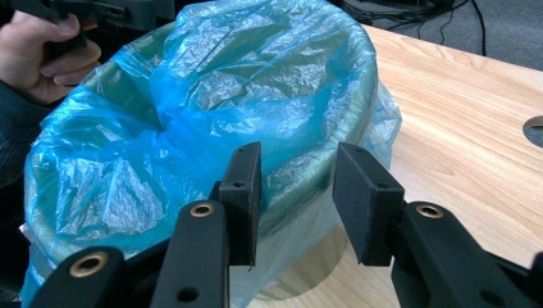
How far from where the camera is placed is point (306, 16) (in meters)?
0.188

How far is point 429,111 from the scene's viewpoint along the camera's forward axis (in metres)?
0.352

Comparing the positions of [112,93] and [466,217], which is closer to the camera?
[112,93]

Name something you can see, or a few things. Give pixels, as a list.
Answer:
- blue bag (211, 109)

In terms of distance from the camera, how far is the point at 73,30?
0.738 feet

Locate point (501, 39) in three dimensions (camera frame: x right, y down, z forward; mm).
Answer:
(1008, -501, 1209)

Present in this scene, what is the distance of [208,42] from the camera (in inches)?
8.53

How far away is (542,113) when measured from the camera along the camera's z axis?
30.6 centimetres

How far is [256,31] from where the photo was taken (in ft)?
0.690

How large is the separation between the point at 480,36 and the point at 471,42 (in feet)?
0.192

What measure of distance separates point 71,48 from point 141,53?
8.2cm

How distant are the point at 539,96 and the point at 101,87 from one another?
0.453 metres

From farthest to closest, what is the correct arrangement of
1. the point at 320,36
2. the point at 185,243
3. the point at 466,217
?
the point at 466,217 > the point at 320,36 > the point at 185,243

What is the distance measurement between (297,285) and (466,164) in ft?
0.716

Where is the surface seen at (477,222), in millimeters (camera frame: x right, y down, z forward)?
(193, 65, 259)

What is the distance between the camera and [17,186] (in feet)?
1.262

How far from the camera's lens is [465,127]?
1.056 feet

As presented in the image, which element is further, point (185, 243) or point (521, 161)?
point (521, 161)
